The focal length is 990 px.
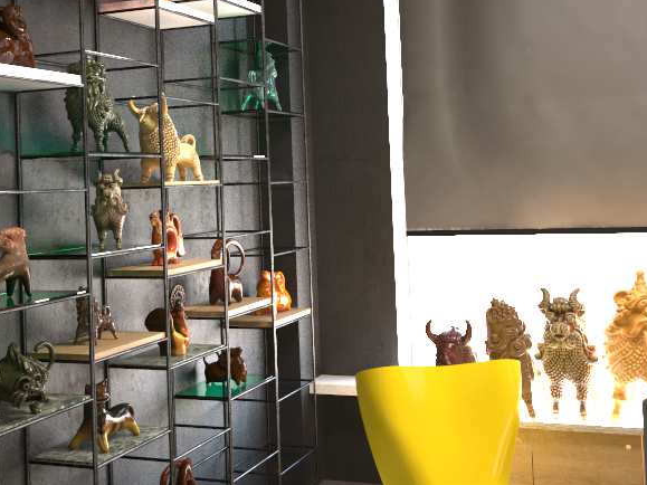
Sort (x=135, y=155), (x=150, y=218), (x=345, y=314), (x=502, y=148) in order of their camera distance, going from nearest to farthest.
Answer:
(x=135, y=155), (x=150, y=218), (x=502, y=148), (x=345, y=314)

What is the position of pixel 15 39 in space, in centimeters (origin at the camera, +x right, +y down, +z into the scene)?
(-94, -61, 293)

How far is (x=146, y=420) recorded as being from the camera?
160 inches

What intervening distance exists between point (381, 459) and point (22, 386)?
154 cm

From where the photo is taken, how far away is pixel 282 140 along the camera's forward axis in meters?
5.10

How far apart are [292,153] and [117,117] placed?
1730mm

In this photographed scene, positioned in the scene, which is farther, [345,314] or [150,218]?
[345,314]

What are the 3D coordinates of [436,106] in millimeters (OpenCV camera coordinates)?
(585, -704, 5110)

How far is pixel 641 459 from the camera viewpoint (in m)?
4.31

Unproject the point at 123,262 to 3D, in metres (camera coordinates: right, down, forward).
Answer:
(-0.79, 0.08, 3.88)

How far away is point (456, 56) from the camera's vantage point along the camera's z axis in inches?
200

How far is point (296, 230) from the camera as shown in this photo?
16.8 ft

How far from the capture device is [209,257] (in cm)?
459

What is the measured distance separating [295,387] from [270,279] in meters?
0.81

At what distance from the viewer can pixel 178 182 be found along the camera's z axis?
148 inches

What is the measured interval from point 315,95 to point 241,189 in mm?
759

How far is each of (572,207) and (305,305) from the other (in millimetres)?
1447

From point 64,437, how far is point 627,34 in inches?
125

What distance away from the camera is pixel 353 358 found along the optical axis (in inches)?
211

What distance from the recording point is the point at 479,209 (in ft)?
16.7

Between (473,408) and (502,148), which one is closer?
(473,408)

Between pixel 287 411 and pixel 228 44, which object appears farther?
pixel 287 411

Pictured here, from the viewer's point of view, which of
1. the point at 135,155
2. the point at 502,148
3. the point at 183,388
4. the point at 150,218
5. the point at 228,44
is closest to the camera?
the point at 135,155
